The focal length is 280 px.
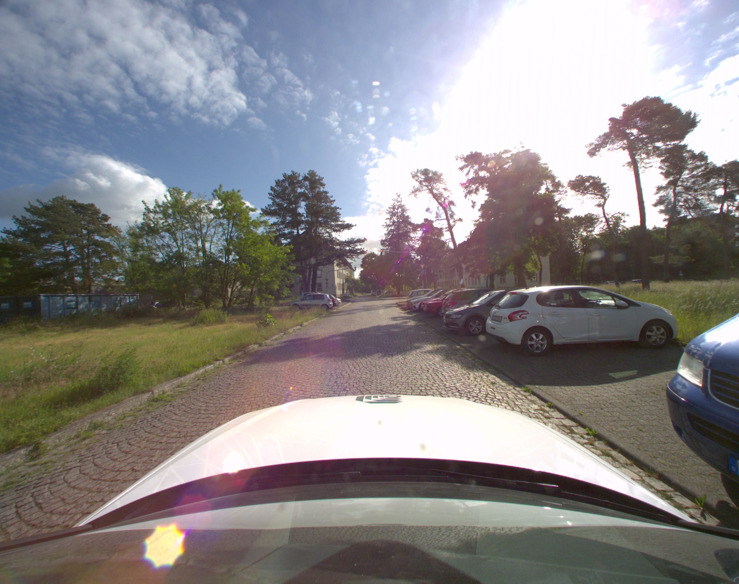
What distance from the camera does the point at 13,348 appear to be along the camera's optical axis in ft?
32.0

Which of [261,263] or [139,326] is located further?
[261,263]

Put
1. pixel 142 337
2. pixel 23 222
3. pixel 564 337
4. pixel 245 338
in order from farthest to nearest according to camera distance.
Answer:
pixel 23 222 → pixel 142 337 → pixel 245 338 → pixel 564 337

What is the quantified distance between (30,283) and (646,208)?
7289cm

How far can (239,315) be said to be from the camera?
1875cm

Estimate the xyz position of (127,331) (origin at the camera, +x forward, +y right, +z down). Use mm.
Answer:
(12986, -11618, 1886)

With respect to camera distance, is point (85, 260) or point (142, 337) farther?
point (85, 260)

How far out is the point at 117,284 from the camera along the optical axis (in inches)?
2062

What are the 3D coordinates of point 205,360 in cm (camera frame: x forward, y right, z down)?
(632, -386, 157)

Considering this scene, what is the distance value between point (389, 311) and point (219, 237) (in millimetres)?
15839

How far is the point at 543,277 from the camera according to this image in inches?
2850

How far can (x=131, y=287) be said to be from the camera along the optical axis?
46664 millimetres

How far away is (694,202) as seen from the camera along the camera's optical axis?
140 feet

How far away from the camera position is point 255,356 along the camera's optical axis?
7.10 meters

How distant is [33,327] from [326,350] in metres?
16.5

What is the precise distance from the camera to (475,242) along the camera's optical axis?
81.3ft

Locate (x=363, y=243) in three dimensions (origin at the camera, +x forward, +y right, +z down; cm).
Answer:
(4596, -188, -775)

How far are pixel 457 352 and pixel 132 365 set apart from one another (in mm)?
6349

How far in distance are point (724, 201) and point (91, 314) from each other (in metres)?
68.9

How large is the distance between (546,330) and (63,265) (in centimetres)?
6190

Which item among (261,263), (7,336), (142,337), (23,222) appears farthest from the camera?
(23,222)

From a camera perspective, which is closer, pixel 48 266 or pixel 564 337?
pixel 564 337

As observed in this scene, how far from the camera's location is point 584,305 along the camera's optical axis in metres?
6.08
